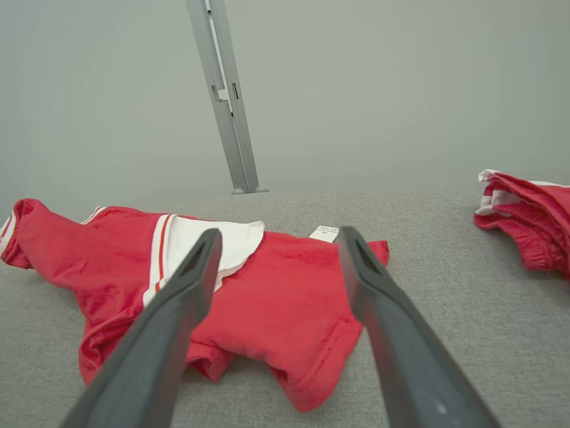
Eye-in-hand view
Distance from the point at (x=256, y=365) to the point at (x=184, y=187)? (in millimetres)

683 mm

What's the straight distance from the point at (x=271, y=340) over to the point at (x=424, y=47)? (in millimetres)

642 mm

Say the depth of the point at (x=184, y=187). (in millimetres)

808 mm

